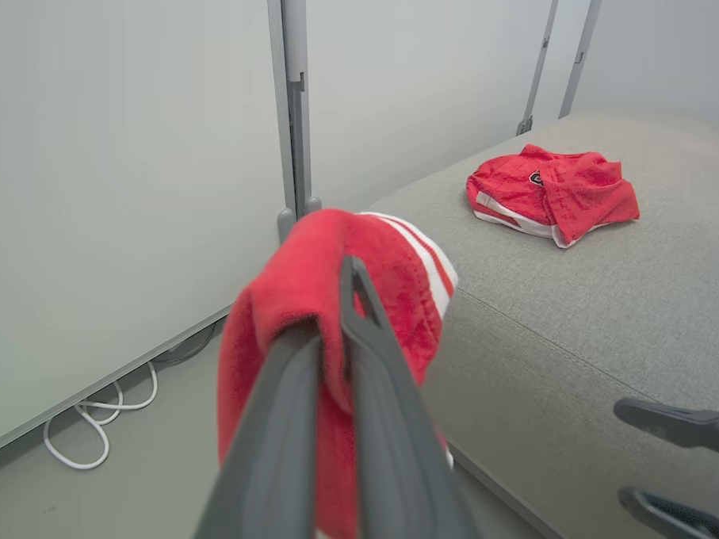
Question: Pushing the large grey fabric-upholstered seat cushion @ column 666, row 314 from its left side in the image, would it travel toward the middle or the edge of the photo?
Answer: The edge

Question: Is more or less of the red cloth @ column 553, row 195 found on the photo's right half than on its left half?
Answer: More

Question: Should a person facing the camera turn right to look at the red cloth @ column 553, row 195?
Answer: No

